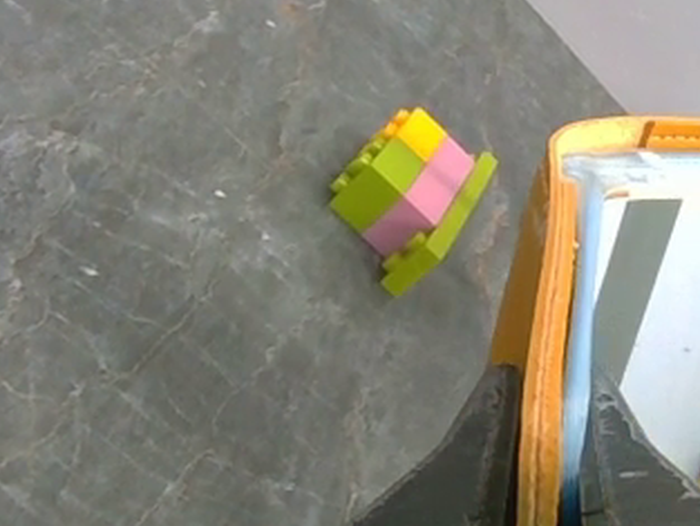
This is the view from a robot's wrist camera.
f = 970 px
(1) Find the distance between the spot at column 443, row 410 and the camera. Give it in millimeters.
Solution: 406
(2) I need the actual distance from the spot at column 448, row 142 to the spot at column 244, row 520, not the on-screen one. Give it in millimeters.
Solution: 211
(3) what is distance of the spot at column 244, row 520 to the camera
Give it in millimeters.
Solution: 322
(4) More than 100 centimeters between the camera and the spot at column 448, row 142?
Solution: No.
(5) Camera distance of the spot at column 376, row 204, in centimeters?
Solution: 42.4
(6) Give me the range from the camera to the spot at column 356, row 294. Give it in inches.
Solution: 16.3
